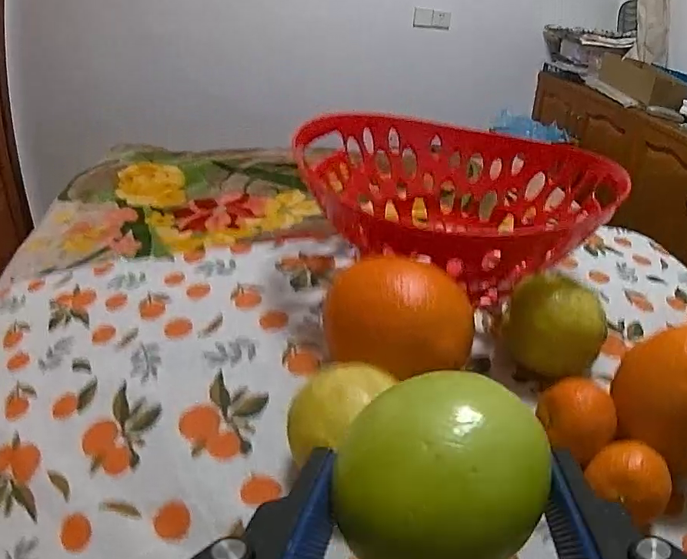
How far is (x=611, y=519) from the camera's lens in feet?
0.235

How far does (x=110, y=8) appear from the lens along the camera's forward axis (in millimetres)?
1641

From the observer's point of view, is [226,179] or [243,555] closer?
[243,555]

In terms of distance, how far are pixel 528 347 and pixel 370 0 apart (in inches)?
80.14

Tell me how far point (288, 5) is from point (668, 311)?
1990mm

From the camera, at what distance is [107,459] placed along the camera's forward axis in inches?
8.87

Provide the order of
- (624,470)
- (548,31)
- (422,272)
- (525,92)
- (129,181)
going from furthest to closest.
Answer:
(525,92) > (548,31) > (129,181) > (422,272) > (624,470)

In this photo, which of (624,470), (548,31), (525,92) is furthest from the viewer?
(525,92)

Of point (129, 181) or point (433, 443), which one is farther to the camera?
point (129, 181)

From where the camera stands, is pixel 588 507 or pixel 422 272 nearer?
pixel 588 507

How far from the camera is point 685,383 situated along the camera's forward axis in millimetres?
169

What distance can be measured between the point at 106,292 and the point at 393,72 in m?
1.984

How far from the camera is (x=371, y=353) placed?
0.738 feet

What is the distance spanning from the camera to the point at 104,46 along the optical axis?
1.737 m

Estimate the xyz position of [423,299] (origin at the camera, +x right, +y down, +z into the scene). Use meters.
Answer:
(0.038, 0.010, 0.225)

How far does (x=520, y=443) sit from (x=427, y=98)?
226.5 centimetres

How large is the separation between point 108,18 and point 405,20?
1.335 meters

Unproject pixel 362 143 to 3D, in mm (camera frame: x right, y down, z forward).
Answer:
(14, -122, 414)

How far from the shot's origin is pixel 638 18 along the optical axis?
5.233ft

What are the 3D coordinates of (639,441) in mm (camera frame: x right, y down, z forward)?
(141, 77, 184)

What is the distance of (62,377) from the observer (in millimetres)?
278

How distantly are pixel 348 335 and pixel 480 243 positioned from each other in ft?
0.281

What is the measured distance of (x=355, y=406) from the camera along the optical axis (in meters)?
0.186
